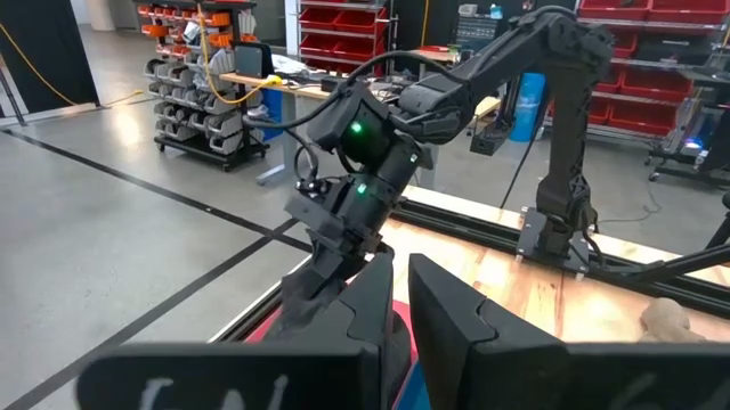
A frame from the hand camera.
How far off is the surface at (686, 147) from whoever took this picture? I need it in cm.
350.5 cm
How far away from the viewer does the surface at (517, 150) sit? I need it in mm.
4060 mm
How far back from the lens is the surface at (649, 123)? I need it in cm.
398.0 cm
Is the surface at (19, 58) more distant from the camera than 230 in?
No
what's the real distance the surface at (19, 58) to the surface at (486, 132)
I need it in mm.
4476 mm
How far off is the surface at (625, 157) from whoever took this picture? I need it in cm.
400.8 cm
